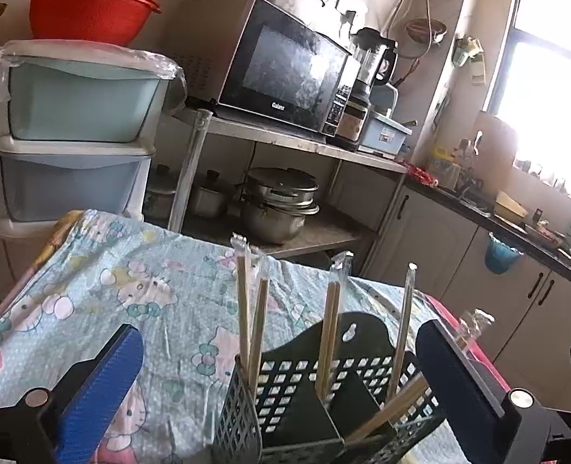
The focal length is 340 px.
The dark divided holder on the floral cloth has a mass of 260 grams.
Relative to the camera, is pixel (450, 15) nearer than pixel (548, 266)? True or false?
False.

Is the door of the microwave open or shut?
The door of the microwave is shut.

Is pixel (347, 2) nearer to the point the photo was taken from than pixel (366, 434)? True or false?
False.

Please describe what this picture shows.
The picture shows a kitchen in which a dark divided holder containing several long-handled utensils stands on a light blue floral cloth, with a microwave, pots and storage bins behind it and gripper fingers at the edges.

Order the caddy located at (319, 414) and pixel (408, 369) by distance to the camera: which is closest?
The caddy located at (319, 414).

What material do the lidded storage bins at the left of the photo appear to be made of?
The storage bins appear to be made of plastic.

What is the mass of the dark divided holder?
The mass of the dark divided holder is 260 grams.

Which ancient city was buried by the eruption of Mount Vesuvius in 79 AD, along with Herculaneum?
Pompeii

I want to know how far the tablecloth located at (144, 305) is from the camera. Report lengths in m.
0.401 metres.

